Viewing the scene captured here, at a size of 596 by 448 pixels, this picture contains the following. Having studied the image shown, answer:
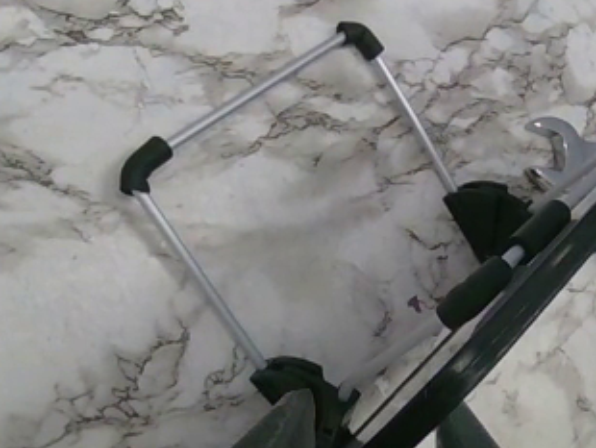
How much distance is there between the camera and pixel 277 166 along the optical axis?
0.35m

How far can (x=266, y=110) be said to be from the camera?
1.157 ft

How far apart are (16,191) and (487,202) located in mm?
223

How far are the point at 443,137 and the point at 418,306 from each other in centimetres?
9.5

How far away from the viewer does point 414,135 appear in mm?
395

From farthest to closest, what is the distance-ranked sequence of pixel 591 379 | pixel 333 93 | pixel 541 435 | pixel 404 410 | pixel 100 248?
pixel 591 379 → pixel 541 435 → pixel 333 93 → pixel 100 248 → pixel 404 410

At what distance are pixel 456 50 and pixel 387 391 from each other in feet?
0.64

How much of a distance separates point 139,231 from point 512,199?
0.20 meters

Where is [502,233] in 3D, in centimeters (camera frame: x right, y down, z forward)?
(10.8, 0.5, 39.0)

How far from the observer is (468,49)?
1.408ft

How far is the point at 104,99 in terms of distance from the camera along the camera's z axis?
31.6 centimetres

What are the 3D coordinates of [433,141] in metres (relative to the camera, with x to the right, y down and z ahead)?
(0.073, -0.044, 0.402)

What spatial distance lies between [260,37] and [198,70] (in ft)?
0.12

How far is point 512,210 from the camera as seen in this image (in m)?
0.39

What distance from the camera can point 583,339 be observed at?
43.1cm

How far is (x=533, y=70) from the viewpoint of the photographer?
45.5 centimetres

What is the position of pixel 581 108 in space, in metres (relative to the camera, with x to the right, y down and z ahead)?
(0.182, -0.075, 0.474)

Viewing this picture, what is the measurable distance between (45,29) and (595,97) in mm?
336

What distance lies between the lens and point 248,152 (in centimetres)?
34.3

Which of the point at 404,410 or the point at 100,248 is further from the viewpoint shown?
the point at 100,248

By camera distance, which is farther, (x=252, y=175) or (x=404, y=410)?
(x=252, y=175)

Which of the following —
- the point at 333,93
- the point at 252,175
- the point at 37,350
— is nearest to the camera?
the point at 37,350

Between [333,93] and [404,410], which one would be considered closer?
[404,410]
